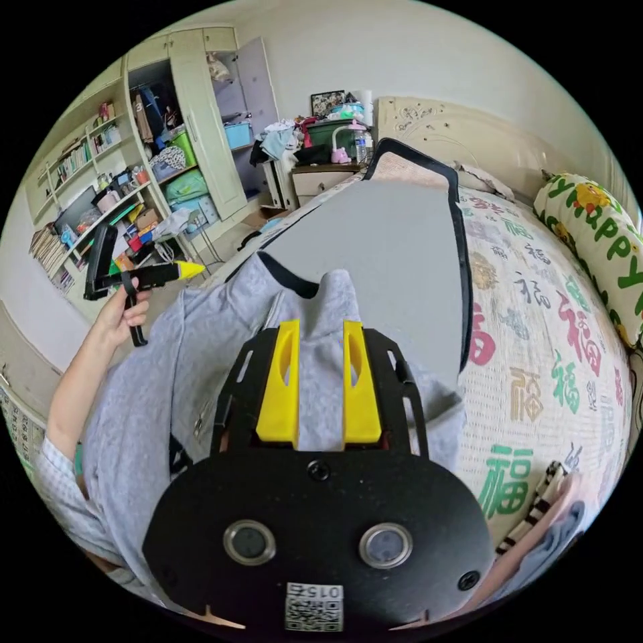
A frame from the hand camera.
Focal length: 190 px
What depth would a depth sensor at the camera report for the point at (172,355)?
Options: 5.6 in | 1.6 in | 3.0 in | 10.6 in

10.6 in

What depth would a depth sensor at the camera report for the point at (261,223)?
Options: 14.7 in | 28.8 in | 56.4 in

56.4 in

What depth would a depth sensor at the camera report for the point at (349,441)?
Options: 1.2 in | 2.3 in

2.3 in

What depth would a depth sensor at the camera report for the point at (302,260)?
Options: 8.1 in | 14.9 in

14.9 in

What depth would a depth sensor at the camera report for the point at (280,302)?
Options: 11.0 in | 3.7 in | 6.4 in | 19.2 in

11.0 in

What depth would a depth sensor at the camera report for the point at (167,383)?
Options: 9.3 in | 4.9 in | 17.6 in | 2.6 in

9.3 in

Roughly how far is the point at (411,272) from the point at (167,383) in the actual scene?
Options: 9.6 in | 18.3 in

18.3 in

